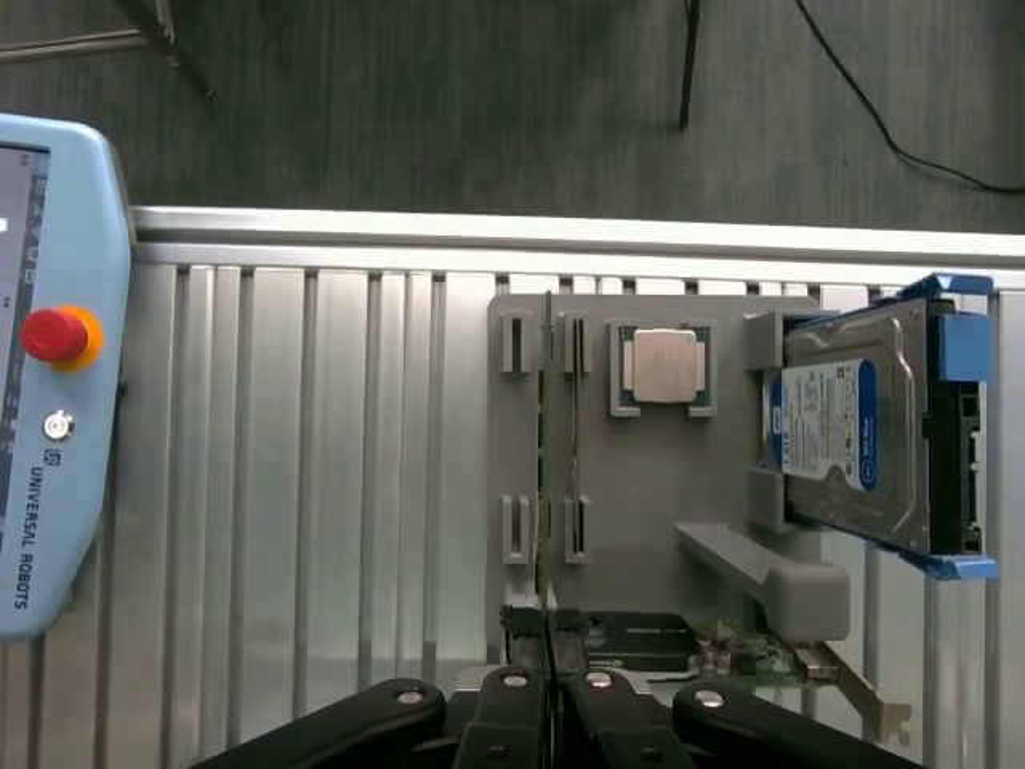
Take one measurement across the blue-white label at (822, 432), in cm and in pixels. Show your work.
Actual size ~ 5.7 cm
Edge pixels: (821, 363), (824, 477)
Size in the image = sqrt((824 - 821)**2 + (477 - 363)**2) = 114 px
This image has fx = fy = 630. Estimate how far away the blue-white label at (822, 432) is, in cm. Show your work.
Depth = focal length * actual size / size in the image = 630 * 5.7 / 114 = 31.5 cm
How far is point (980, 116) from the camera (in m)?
1.312
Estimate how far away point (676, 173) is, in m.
1.268
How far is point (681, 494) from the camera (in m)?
0.387
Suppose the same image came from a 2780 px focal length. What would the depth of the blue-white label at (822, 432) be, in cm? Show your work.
Depth = focal length * actual size / size in the image = 2780 * 5.7 / 114 = 139.0 cm
